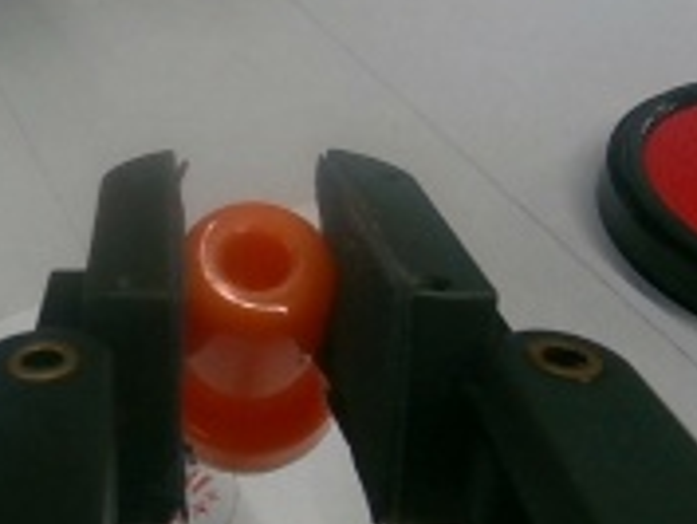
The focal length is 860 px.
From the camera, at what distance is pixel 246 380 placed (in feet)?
0.29

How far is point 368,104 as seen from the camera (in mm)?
226

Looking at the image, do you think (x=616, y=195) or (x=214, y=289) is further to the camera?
(x=616, y=195)

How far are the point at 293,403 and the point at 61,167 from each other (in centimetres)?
13.7

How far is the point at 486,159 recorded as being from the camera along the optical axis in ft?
0.70

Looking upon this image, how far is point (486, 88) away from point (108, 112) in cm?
10.0

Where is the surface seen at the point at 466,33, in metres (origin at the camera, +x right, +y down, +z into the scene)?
(0.033, -0.065, 0.249)

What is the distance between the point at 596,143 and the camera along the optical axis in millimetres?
221

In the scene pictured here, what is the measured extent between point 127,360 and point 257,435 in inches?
0.98

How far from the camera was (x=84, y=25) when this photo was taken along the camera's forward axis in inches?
9.64

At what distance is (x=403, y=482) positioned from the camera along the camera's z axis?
0.07 meters

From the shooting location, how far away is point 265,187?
0.20 metres

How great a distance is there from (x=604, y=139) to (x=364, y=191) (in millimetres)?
150

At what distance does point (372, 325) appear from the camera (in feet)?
0.25

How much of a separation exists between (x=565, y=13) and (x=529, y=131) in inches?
2.20

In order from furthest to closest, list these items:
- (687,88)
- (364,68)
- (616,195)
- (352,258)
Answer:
(364,68)
(687,88)
(616,195)
(352,258)

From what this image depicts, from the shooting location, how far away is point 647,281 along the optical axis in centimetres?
19.3

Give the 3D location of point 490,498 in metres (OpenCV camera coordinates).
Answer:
(0.010, 0.018, 0.071)

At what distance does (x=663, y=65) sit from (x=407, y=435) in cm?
19.9

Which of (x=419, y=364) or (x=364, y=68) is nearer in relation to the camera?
(x=419, y=364)

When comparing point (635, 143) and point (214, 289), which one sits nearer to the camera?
point (214, 289)

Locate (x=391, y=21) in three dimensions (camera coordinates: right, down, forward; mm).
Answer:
(12, -70, 252)

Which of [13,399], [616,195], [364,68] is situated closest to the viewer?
[13,399]
